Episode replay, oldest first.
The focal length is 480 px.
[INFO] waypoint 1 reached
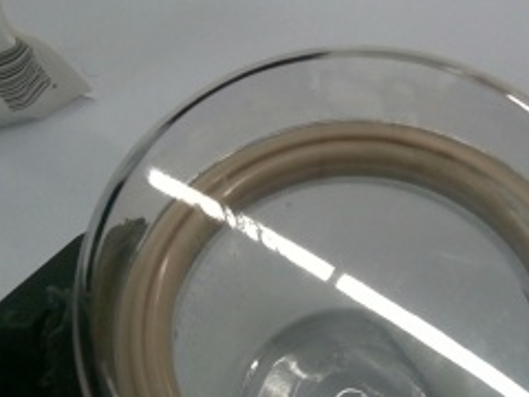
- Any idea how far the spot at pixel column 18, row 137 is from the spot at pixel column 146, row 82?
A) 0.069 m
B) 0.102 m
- A) 0.069 m
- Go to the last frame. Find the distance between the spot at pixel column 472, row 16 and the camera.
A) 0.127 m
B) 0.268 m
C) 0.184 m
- B) 0.268 m
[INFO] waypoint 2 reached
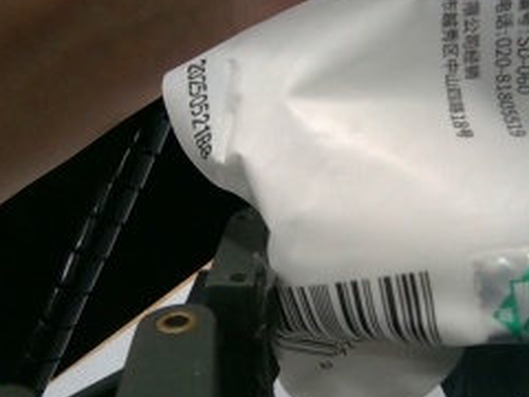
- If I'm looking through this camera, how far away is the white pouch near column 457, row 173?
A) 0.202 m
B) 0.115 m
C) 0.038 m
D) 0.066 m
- D) 0.066 m
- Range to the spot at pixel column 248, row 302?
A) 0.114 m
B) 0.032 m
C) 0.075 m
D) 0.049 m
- C) 0.075 m
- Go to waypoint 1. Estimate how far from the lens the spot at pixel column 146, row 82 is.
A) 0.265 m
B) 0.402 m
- A) 0.265 m
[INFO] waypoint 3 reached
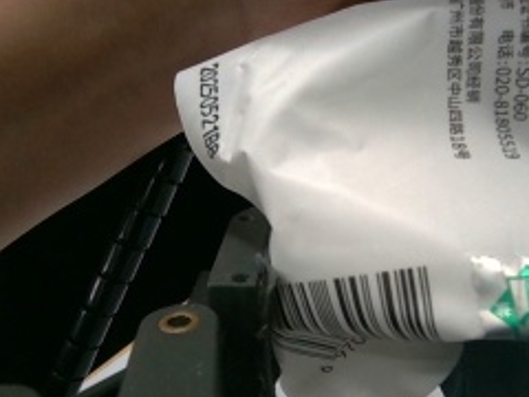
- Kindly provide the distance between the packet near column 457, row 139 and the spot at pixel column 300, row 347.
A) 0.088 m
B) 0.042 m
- B) 0.042 m
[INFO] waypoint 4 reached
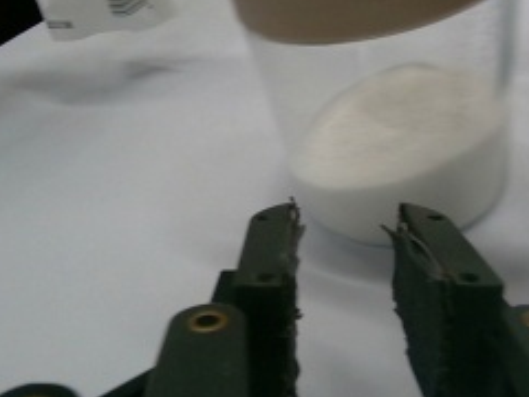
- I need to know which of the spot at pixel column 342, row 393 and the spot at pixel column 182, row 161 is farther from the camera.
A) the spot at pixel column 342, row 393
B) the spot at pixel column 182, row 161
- B) the spot at pixel column 182, row 161
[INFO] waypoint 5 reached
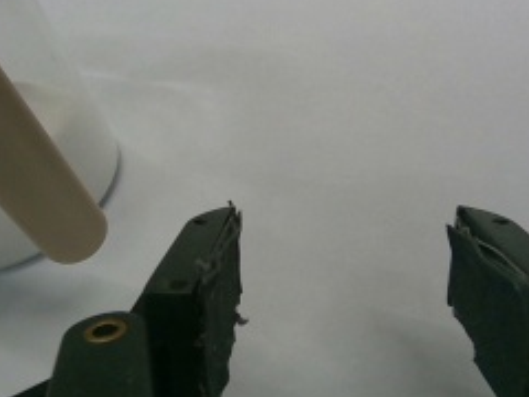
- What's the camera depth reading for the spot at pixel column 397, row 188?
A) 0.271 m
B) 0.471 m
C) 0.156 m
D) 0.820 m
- C) 0.156 m
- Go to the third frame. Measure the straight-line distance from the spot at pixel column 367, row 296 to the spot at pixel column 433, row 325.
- 0.010 m
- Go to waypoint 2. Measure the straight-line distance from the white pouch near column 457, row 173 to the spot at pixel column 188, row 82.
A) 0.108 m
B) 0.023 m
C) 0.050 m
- C) 0.050 m
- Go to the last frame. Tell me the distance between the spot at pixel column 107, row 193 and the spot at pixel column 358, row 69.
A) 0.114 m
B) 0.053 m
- A) 0.114 m
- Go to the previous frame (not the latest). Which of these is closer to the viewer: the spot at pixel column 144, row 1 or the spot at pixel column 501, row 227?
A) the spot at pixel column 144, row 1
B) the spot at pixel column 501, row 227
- B) the spot at pixel column 501, row 227
